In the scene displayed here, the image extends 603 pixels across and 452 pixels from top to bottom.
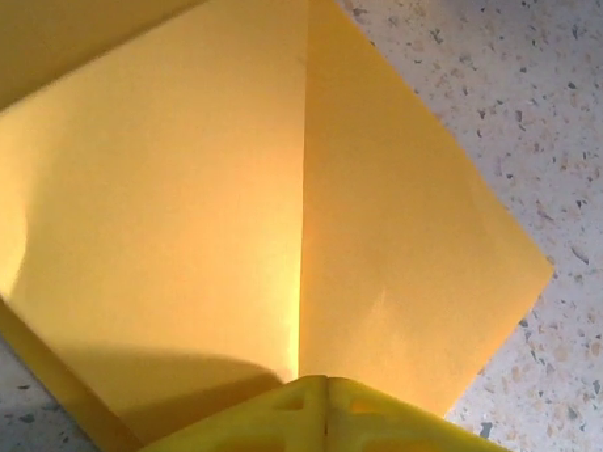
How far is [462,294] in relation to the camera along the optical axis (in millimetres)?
109

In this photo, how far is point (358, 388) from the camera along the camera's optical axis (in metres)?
0.085

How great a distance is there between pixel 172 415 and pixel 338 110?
0.072 m

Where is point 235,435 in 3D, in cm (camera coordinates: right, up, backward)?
(-0.9, -2.9, -7.2)

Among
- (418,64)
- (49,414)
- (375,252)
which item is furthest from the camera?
(418,64)

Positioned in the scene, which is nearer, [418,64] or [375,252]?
[375,252]

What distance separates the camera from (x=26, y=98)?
0.289 feet

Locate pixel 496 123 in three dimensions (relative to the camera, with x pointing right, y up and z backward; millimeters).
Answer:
(52, 27, -133)

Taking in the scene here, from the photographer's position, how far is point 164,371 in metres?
0.087

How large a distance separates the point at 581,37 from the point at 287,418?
0.149m

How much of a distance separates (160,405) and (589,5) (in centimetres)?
17.3

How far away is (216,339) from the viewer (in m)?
0.091

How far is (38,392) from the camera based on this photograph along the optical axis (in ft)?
0.273

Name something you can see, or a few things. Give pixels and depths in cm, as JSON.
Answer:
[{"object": "paper", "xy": [201, 197], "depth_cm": 9.3}]

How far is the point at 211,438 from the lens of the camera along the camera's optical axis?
0.233ft

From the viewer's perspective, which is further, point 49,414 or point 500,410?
point 500,410

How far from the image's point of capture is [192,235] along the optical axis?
92mm
